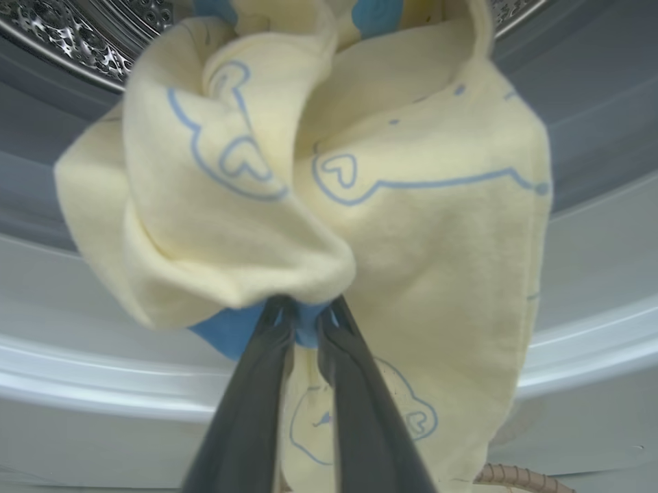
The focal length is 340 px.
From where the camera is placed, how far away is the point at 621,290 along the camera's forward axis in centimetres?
12.9

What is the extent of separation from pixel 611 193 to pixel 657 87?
3.3 centimetres

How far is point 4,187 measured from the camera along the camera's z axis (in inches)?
3.23

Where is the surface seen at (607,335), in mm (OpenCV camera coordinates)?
(108, 35, 132)

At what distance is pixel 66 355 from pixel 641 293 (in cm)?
22.9

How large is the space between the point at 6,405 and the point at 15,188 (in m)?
0.111

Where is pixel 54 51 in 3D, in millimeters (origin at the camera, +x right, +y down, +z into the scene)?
(-118, -84, 135)

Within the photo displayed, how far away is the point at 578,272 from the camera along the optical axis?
0.129 m

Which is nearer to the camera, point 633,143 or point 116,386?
point 633,143

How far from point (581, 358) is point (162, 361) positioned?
176 millimetres

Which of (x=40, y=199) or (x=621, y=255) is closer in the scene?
(x=40, y=199)

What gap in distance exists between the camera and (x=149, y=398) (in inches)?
5.38

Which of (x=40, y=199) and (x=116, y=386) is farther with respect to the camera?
(x=116, y=386)

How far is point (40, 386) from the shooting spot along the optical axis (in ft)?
0.408

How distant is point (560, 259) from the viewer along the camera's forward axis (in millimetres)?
125

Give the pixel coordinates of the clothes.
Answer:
[417,226]

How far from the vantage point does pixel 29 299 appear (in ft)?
0.369

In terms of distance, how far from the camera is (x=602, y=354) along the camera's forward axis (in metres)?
0.135
